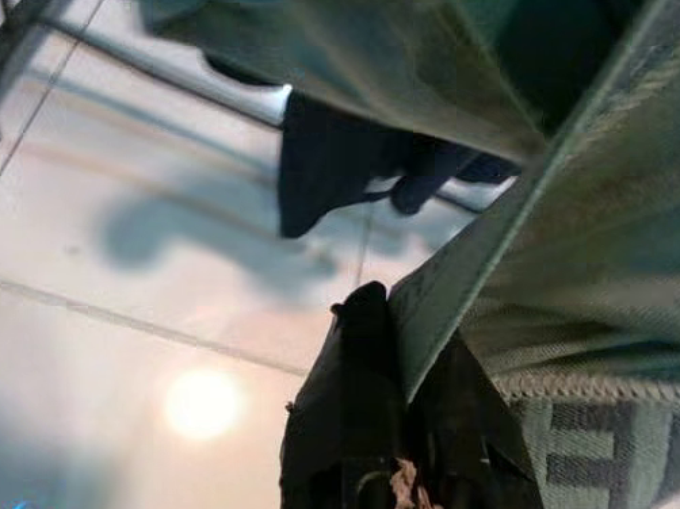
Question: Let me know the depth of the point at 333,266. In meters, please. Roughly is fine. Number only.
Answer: 0.80

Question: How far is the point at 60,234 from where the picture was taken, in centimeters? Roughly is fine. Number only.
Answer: 66

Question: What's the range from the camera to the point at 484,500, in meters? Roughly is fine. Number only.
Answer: 0.07

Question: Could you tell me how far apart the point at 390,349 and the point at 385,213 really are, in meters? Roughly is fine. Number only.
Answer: 0.79

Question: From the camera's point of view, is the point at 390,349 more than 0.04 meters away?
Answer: Yes.

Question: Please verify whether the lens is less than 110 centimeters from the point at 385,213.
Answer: Yes.

